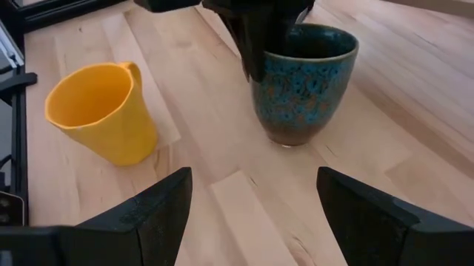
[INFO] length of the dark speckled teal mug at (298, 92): 129 mm
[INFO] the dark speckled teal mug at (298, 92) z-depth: 211 mm
